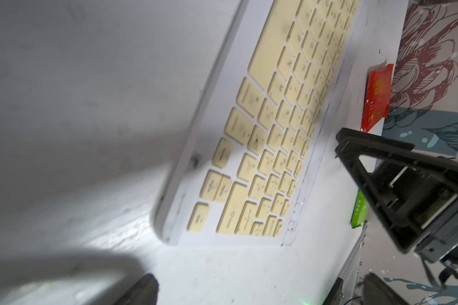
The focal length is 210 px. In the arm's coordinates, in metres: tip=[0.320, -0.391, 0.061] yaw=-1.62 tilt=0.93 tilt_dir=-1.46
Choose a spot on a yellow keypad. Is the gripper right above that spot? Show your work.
Yellow keypad: at (197, 219)
Spot straight below the gripper: (198, 242)
Gap right in the image ≈ 0.001 m
Gap up in the image ≈ 0.014 m
Image right, in the arm's axes = (cos(yaw), sin(yaw)) = (cos(-1.62), sin(-1.62)) = (-0.049, -0.999)
Image up, in the arm's axes = (-sin(yaw), cos(yaw)) = (0.999, -0.049)
Move = gap right * image right + gap up * image up = 0.001 * (-0.049, -0.999) + 0.014 * (0.999, -0.049) = (0.014, -0.002) m
Target = tip + move = (0.320, -0.391) + (0.014, -0.002) = (0.334, -0.393) m
Length of the move = sqrt(0.014^2 + (-0.002)^2) = 0.014 m
Lined up (within 0.02 m)? 0.014 < 0.02, so yes
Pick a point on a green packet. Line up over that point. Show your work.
Green packet: at (355, 221)
Spot straight below the gripper: (198, 242)
Gap right in the image ≈ 0.338 m
Gap up in the image ≈ -0.161 m, after correcting for the viewing angle (in raw pixels, the point is above the landing spot)
Image right, in the arm's axes = (cos(yaw), sin(yaw)) = (cos(-1.62), sin(-1.62)) = (-0.049, -0.999)
Image up, in the arm's axes = (-sin(yaw), cos(yaw)) = (0.999, -0.049)
Move = gap right * image right + gap up * image up = 0.338 * (-0.049, -0.999) + (-0.161) * (0.999, -0.049) = (-0.177, -0.330) m
Target = tip + move = (0.320, -0.391) + (-0.177, -0.330) = (0.143, -0.721) m
Length of the move = sqrt((-0.177)^2 + (-0.330)^2) = 0.374 m
Lined up already (within 0.02 m)? 0.374 >= 0.02, so no
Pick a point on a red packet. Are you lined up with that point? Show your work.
Red packet: at (380, 78)
Spot straight below the gripper: (198, 242)
Gap right in the image ≈ 0.316 m
Gap up in the image ≈ 0.084 m
Image right, in the arm's axes = (cos(yaw), sin(yaw)) = (cos(-1.62), sin(-1.62)) = (-0.049, -0.999)
Image up, in the arm's axes = (-sin(yaw), cos(yaw)) = (0.999, -0.049)
Move = gap right * image right + gap up * image up = 0.316 * (-0.049, -0.999) + 0.084 * (0.999, -0.049) = (0.068, -0.320) m
Target = tip + move = (0.320, -0.391) + (0.068, -0.320) = (0.388, -0.711) m
Length of the move = sqrt(0.068^2 + (-0.320)^2) = 0.327 m
Lined up (within 0.02 m)? 0.327 >= 0.02, so no
